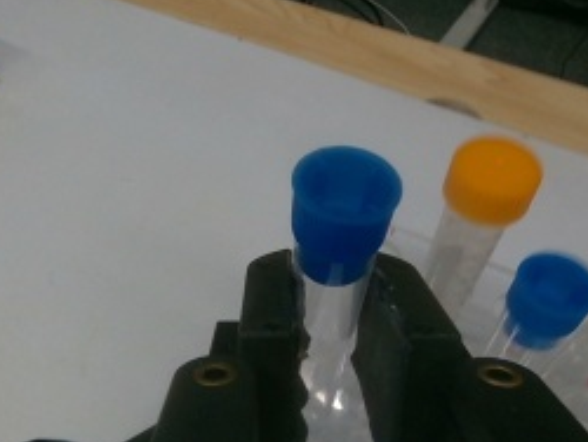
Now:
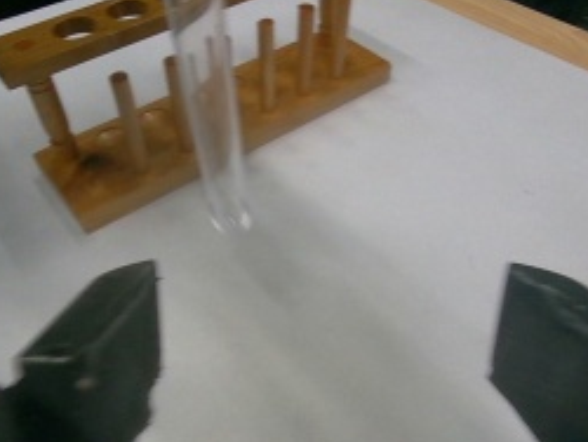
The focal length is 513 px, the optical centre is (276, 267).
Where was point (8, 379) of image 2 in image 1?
out of view
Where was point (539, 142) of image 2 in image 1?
[147, 118]
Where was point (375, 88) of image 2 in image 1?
out of view
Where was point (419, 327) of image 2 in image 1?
out of view
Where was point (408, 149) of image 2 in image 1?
[2, 160]
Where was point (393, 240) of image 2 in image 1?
out of view
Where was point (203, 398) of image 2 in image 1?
out of view
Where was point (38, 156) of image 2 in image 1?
out of view
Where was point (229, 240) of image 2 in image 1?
out of view
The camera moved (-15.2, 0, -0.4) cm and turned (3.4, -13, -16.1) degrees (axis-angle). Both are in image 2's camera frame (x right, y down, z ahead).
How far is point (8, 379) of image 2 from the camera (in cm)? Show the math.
In image 1: out of view, so can't triangulate
Depth by eye ≈ 22.8 cm
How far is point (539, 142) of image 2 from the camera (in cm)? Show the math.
In image 1: (147, 118)
Lens distortion: small
Corrected for the turn = (147, 118) rotated by (-3.4, 13, 16.1) degrees = (306, 140)
Parallax in x = 306 - 539 = -233 px
Pixels from centre = 306 - 276 = 30 px
Depth = (focal length · move right - pixels from centre · move ahead) / parallax = (513 · (-15.2) - 30 · (-0.4)) / (-233) = (-7797.6 - (-12)) / (-233) = -7785.6 / (-233) = 33.4 cm
